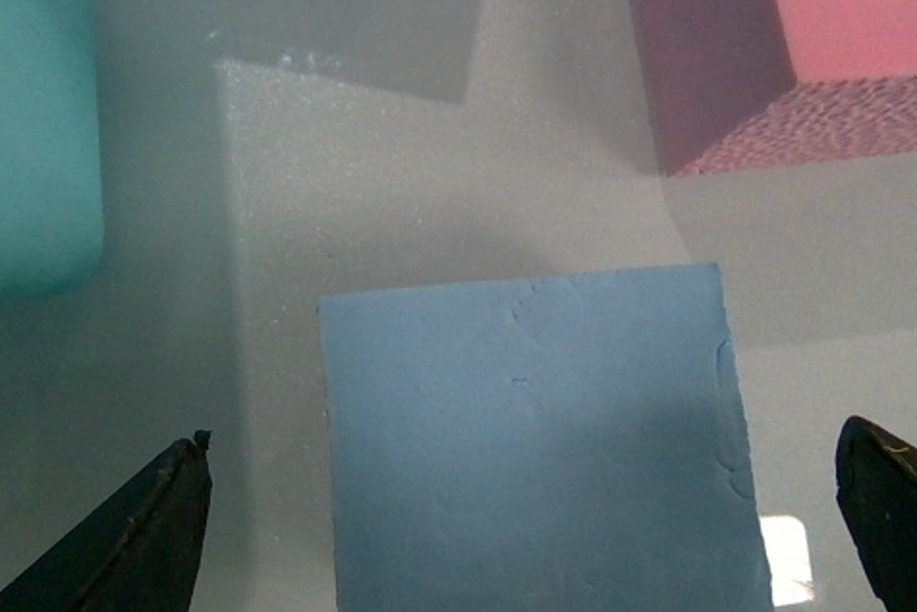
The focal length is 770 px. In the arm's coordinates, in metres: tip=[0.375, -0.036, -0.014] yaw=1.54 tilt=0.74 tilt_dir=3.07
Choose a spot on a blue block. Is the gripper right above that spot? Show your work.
Blue block: at (551, 543)
Where the gripper would land: (491, 426)
Offset right in the image ≈ 0.008 m
Offset up in the image ≈ -0.016 m
Image right, in the arm's axes = (cos(yaw), sin(yaw)) = (cos(1.54), sin(1.54)) = (0.031, 1.000)
Image up, in the arm's axes = (-sin(yaw), cos(yaw)) = (-1.000, 0.031)
Move = offset right × image right + offset up × image up = 0.008 × (0.031, 1.000) + (-0.016) × (-1.000, 0.031) = (0.016, 0.008) m
New position = tip + move = (0.375, -0.036) + (0.016, 0.008) = (0.391, -0.028) m
Length of the move = √(0.016² + 0.008²) = 0.018 m
Lined up (within 0.02 m)? 0.018 < 0.02, so yes
